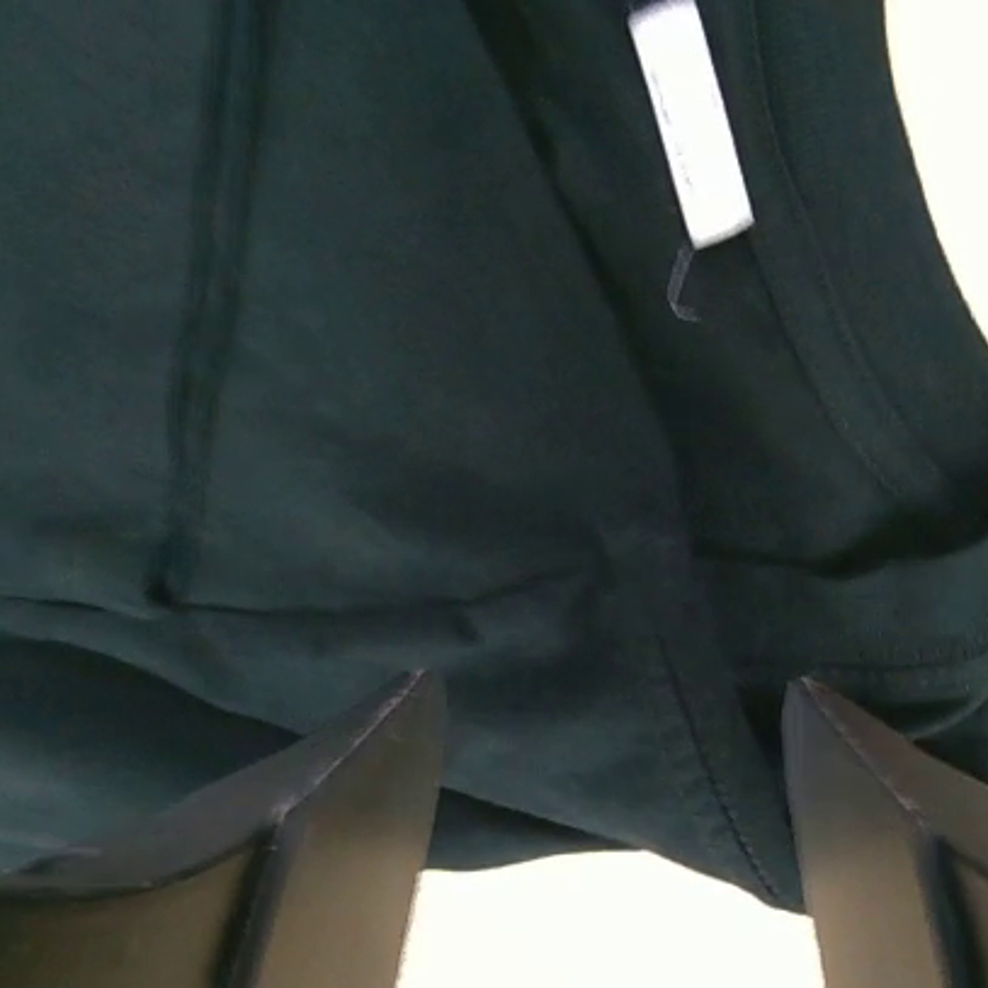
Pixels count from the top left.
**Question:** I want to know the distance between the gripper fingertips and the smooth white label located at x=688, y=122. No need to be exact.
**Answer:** 9 centimeters.

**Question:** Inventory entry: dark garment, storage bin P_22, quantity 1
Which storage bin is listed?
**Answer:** P_22

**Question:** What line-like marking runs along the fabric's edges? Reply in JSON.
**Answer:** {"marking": "stitched seams"}

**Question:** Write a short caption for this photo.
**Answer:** A robot gripper hovers over a crumpled dark garment on a pale surface.

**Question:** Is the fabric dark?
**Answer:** Yes, it's dark.

